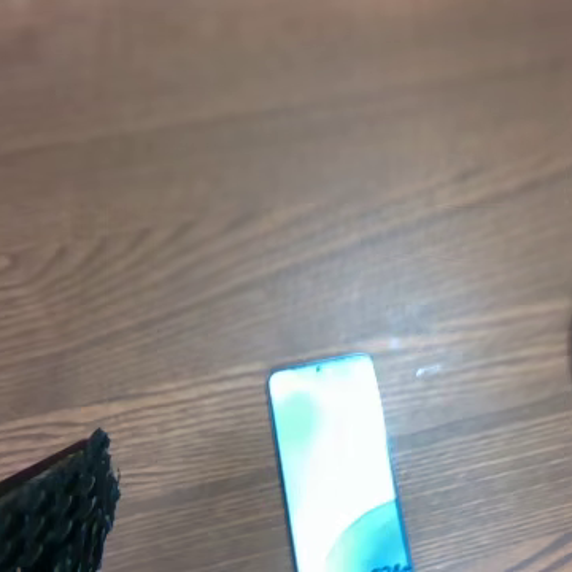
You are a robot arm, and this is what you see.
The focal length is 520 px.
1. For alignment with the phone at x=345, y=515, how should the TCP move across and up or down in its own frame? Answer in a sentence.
Shift 11 millimeters left and 214 millimeters down.
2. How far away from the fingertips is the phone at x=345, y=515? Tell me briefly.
Distance from the fingertips to the phone at x=345, y=515: 272 millimeters.
